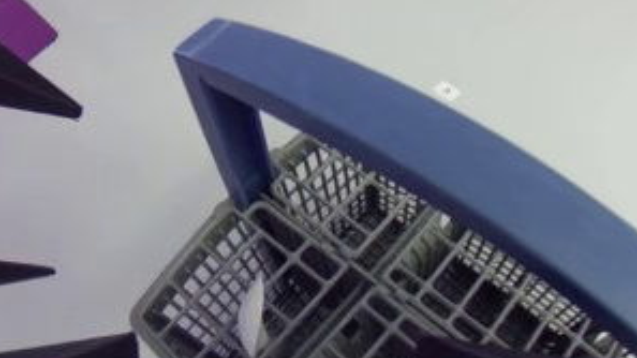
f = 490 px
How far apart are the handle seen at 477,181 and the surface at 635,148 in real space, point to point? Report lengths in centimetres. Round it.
33 centimetres
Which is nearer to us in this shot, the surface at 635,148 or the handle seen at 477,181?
the handle seen at 477,181
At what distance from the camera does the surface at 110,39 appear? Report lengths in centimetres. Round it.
46 centimetres
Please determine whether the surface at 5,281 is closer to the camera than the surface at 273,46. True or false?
false
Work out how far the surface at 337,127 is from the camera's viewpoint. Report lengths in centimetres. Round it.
10 centimetres
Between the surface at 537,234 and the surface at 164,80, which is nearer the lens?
the surface at 537,234
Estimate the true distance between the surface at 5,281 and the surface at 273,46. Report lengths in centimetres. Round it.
14 centimetres
